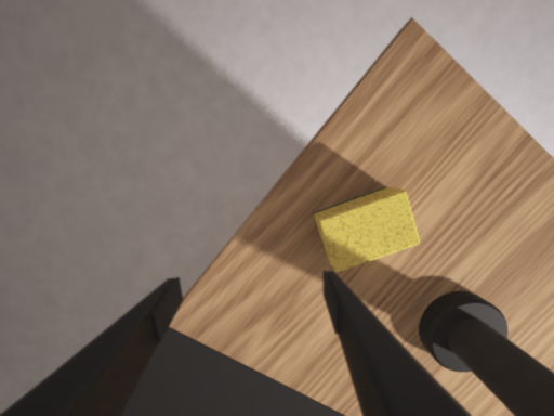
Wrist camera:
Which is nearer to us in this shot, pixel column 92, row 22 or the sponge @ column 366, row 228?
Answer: the sponge @ column 366, row 228
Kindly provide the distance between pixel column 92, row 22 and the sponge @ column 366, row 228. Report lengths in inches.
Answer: roughly 55.3 in
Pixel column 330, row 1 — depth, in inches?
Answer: roughly 40.6 in
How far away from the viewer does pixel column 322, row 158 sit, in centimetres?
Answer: roughly 26.4 cm
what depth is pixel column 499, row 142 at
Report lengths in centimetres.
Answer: roughly 26.4 cm
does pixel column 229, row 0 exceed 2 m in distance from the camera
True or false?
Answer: false
